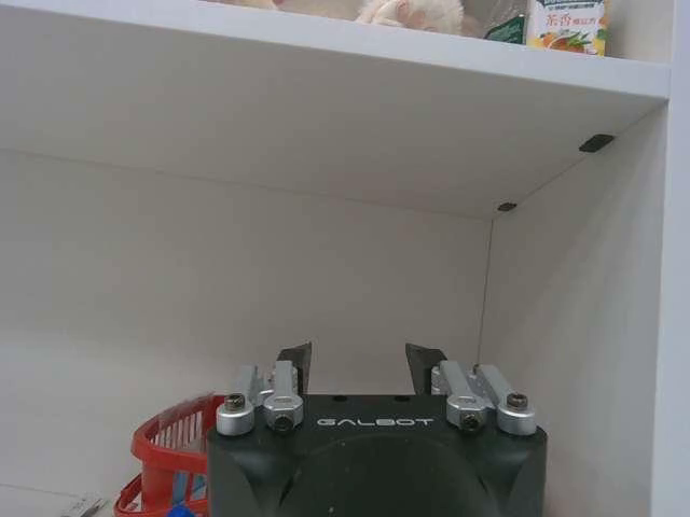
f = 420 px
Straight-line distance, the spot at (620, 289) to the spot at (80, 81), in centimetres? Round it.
34 centimetres.
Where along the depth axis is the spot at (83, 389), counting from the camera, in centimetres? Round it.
41 centimetres.
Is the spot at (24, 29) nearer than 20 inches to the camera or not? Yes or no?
Yes.
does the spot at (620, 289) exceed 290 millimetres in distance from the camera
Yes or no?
No.
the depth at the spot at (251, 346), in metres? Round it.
0.41 metres.
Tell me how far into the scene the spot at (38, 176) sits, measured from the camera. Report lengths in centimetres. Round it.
44 centimetres.
